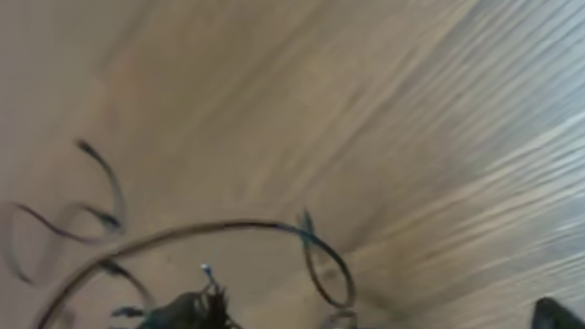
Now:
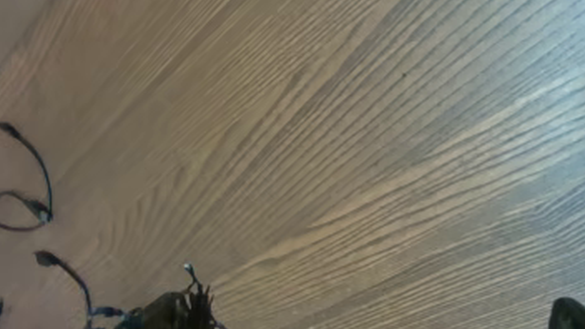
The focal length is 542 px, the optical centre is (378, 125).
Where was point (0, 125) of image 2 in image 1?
[78, 143]
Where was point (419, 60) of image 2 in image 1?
[472, 82]
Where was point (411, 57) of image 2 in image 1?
[464, 79]
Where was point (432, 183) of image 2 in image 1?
[485, 199]
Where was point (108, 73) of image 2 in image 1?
[179, 96]
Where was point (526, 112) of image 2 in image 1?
[576, 130]
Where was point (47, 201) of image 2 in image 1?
[116, 213]
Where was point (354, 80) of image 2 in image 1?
[410, 101]
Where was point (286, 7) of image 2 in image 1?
[347, 33]
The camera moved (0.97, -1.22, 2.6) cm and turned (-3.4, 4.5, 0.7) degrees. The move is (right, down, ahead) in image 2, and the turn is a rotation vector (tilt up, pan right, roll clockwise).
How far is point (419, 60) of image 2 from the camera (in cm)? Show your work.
Match in image 1: (472, 82)
Lens distortion: small
Corrected for the turn = (472, 82) rotated by (3.4, -4.5, -0.7) degrees = (428, 49)
Parallax in y = 49 - 60 = -11 px
Pixels from centre = 49 - 125 = -76 px
Depth = (focal length × move down - pixels from centre × move ahead) / parallax = (542 × (-1.22) - (-76) × 2.6) / (-11) = (-661.24 - (-197.6)) / (-11) = -463.64 / (-11) = 42.1 cm
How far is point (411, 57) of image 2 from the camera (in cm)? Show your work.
Match in image 1: (464, 79)
Lens distortion: small
Corrected for the turn = (464, 79) rotated by (3.4, -4.5, -0.7) degrees = (420, 46)
Parallax in y = 46 - 57 = -11 px
Pixels from centre = 46 - 125 = -79 px
Depth = (focal length × move down - pixels from centre × move ahead) / parallax = (542 × (-1.22) - (-79) × 2.6) / (-11) = (-661.24 - (-205.4)) / (-11) = -455.84 / (-11) = 41.4 cm
